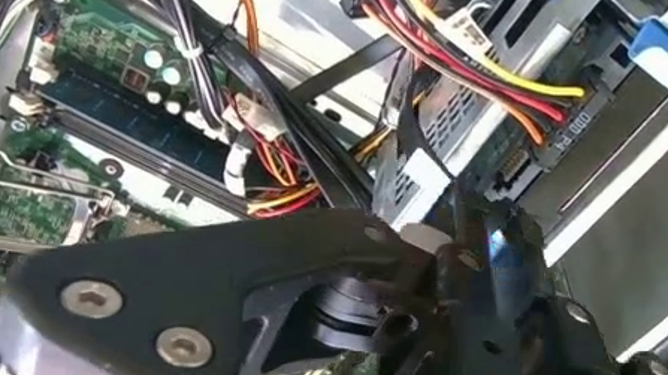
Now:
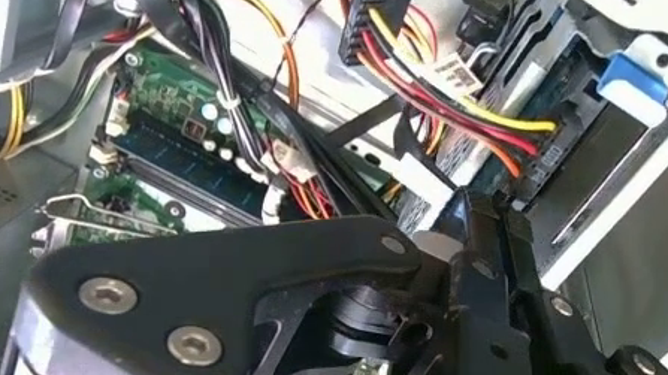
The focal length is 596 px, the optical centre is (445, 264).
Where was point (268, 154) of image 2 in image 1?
[230, 110]
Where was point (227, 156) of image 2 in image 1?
[175, 109]
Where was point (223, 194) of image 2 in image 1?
[172, 152]
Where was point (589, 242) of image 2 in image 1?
[596, 212]
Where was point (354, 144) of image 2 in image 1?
[316, 99]
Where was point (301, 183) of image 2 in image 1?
[268, 141]
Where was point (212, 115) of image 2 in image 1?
[156, 63]
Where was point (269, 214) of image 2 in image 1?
[233, 175]
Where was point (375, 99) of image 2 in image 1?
[341, 51]
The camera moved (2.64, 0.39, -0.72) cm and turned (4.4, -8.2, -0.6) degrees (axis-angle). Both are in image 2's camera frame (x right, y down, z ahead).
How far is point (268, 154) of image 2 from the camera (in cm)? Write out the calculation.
Same point in image 1: (230, 110)
Lens distortion: small
With the camera's turn undone = (230, 110) rotated by (-4.4, 8.2, 0.6) degrees = (326, 161)
Disparity in x = 326 − 268 = 58 px
Pixels from centre = 326 − 445 = -119 px
Depth = (focal length × move right − pixels from centre × move ahead) ÷ disparity = (596 × 2.64 − (-119) × (-0.72)) ÷ 58 = (1573.44 − 85.68) ÷ 58 = 1487.76 ÷ 58 = 25.7 cm
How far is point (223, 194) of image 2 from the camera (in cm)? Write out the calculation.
Same point in image 1: (172, 152)
Lens distortion: small
With the camera's turn undone = (172, 152) rotated by (-4.4, 8.2, 0.6) degrees = (273, 201)
Disparity in x = 273 − 223 = 50 px
Pixels from centre = 273 − 445 = -172 px
Depth = (focal length × move right − pixels from centre × move ahead) ÷ disparity = (596 × 2.64 − (-172) × (-0.72)) ÷ 50 = (1573.44 − 123.84) ÷ 50 = 1449.6 ÷ 50 = 29.0 cm
